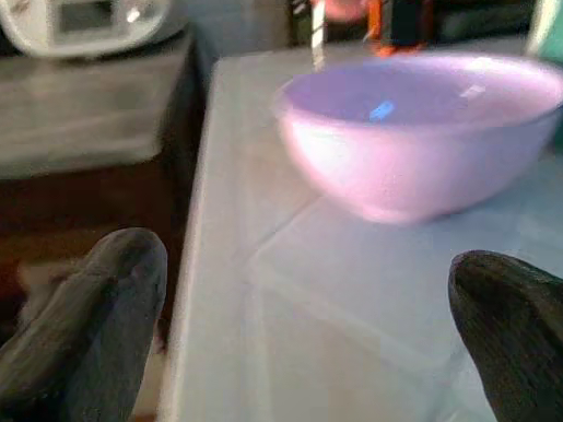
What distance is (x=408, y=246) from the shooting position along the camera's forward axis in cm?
21.9

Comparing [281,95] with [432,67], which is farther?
[432,67]

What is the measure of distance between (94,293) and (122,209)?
395 millimetres

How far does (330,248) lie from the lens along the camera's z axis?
223mm

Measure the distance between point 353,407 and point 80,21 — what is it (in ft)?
2.438

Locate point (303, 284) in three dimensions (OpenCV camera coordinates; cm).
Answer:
(1.0, 3.4, 20.2)

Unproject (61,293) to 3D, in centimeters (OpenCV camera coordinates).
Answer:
(-3.5, 1.3, 7.0)

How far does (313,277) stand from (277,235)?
1.62 inches

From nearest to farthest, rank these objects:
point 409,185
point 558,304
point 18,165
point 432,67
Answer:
1. point 558,304
2. point 409,185
3. point 432,67
4. point 18,165

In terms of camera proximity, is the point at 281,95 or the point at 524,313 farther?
the point at 281,95

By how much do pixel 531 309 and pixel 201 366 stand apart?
0.125 meters

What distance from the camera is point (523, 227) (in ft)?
0.733

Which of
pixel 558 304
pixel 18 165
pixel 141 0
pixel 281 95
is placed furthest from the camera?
pixel 141 0

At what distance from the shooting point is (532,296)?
0.073 meters

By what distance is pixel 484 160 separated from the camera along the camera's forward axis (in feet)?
0.630

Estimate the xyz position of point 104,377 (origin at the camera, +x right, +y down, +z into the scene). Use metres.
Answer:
(-0.027, 0.026, 0.067)

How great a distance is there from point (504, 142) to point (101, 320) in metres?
0.177

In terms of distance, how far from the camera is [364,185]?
8.08 inches

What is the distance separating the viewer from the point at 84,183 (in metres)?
0.413

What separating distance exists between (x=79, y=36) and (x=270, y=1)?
0.440m

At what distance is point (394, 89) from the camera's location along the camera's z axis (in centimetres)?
29.4

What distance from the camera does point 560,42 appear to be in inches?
10.08
